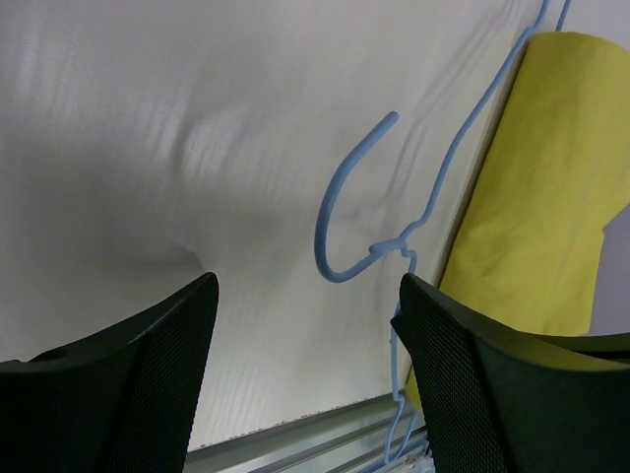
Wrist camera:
nearer the camera, point (457, 281) or point (522, 379): Point (522, 379)
point (8, 295) observed depth: 0.110 m
distance point (2, 332) to point (522, 379): 0.136 m
